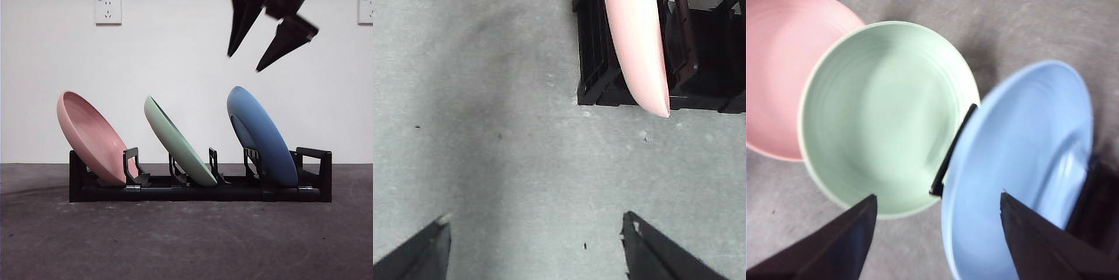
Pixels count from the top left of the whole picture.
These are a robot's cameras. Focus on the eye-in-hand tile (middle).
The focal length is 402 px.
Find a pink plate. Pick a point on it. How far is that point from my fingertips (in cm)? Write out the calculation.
Where the fingertips would meet: pixel (541, 226), depth ≈ 12.3 cm
Pink plate: pixel (631, 9), depth ≈ 27.4 cm
Ahead = object depth − fingertip depth = 27.4 − 12.3 = 15.1 cm
Right of the fingertips ≈ 6.2 cm
Down from the fingertips ≈ -11.1 cm
Total distance = √(ahead² + right² + down²) = √(15.1² + 6.2² + (-11.1)²) = 19.7 cm
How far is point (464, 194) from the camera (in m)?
0.345
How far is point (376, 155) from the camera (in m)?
0.340
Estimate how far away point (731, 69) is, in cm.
41.5
